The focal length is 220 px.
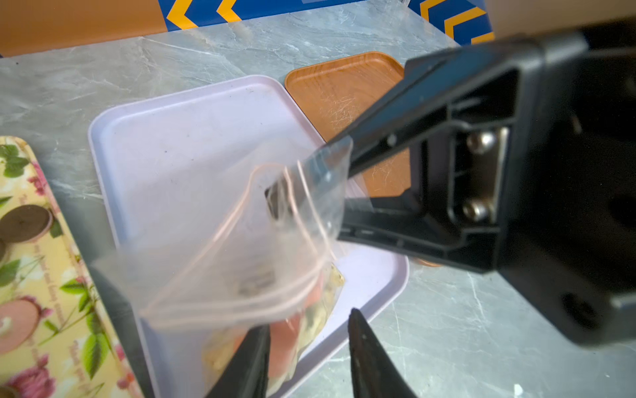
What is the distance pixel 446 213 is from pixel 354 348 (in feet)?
0.19

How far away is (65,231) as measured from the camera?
0.18m

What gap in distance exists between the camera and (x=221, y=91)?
29.4 cm

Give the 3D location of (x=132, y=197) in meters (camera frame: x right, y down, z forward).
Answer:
(-0.169, 0.002, 0.211)

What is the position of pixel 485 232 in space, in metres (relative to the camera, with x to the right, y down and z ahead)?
(0.056, 0.011, 0.071)

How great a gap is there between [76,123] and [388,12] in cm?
60.9

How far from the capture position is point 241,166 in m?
0.25

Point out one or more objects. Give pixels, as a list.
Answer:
- ziploc bag (241,248)

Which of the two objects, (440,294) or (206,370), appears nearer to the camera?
(206,370)

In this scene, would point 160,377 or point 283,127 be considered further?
point 283,127

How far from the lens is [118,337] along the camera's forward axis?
151mm

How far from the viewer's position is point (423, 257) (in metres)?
0.08

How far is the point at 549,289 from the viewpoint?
0.06 meters

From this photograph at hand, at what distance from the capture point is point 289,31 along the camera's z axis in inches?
15.99

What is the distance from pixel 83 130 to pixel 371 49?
44.8cm

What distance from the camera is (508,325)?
8.60 inches

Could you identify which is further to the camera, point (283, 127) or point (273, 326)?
point (283, 127)

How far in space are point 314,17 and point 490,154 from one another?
0.51 metres
